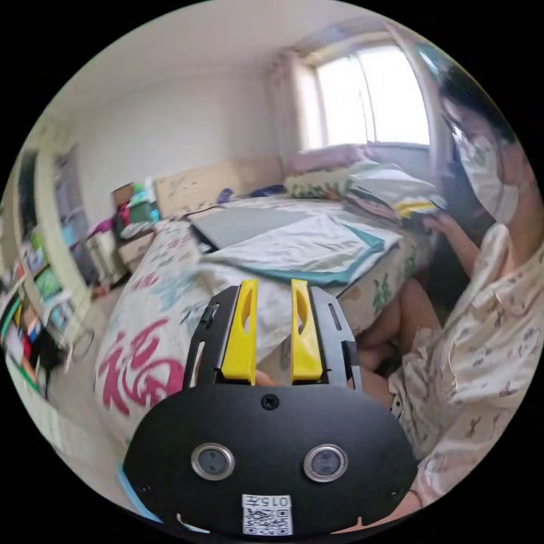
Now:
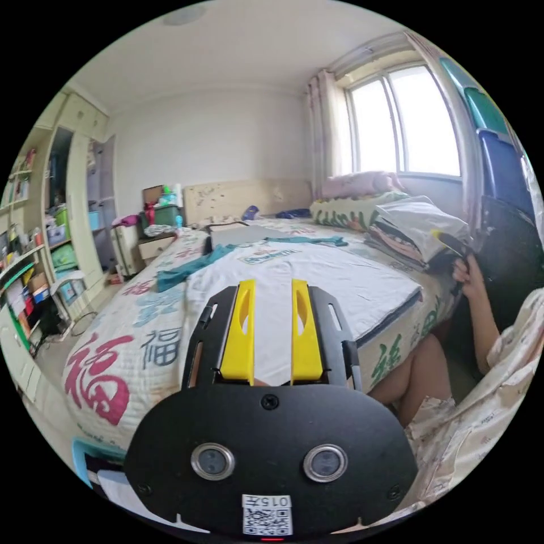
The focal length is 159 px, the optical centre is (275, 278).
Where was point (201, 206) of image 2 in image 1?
[174, 197]
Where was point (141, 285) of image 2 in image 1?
[147, 278]
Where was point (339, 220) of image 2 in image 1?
[315, 191]
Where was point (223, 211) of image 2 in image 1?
[197, 198]
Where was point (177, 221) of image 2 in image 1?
[152, 217]
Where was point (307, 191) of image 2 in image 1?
[278, 167]
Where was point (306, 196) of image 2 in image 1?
[277, 172]
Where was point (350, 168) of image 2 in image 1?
[319, 141]
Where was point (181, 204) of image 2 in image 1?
[154, 198]
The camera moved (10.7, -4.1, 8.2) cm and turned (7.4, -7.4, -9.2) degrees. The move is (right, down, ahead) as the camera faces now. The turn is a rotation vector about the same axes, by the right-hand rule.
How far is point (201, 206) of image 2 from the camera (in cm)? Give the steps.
Match in image 1: (174, 197)
Lens distortion: too large to triangulate
Depth ≈ 250.4 cm
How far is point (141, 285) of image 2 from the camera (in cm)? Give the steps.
Match in image 1: (147, 278)
Lens distortion: too large to triangulate
Depth ≈ 56.6 cm
